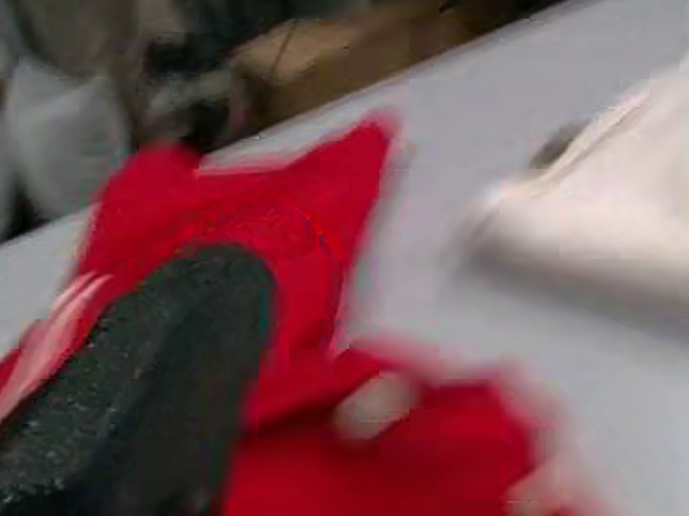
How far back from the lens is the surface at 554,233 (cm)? 29.7 cm
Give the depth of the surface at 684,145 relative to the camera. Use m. 0.313 m
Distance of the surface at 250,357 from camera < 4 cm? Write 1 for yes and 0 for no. 0
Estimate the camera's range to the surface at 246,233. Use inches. 14.1 in
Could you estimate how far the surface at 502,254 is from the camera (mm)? 311 mm
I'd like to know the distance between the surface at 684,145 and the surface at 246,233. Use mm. 200 mm
